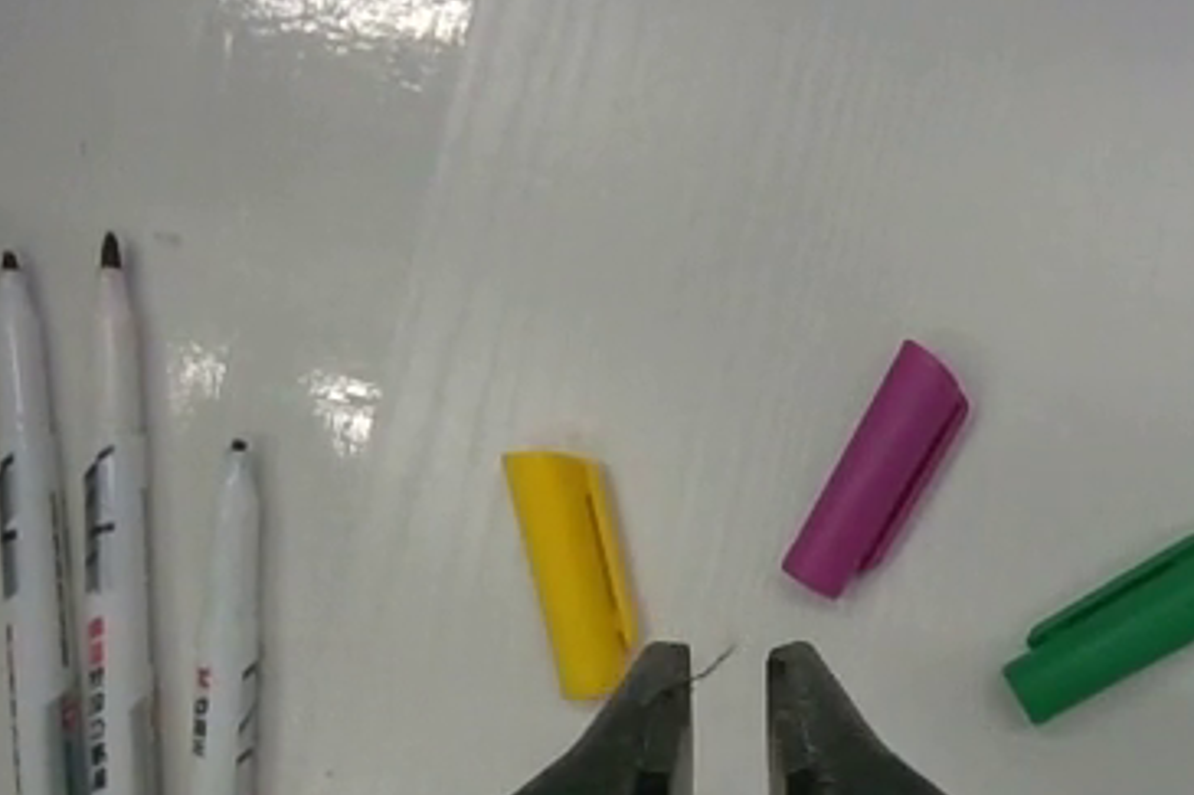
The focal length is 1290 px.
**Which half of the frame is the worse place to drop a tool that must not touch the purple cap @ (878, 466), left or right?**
right

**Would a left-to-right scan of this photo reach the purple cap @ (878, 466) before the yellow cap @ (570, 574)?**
no

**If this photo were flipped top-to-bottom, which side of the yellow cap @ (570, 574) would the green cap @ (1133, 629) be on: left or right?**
right

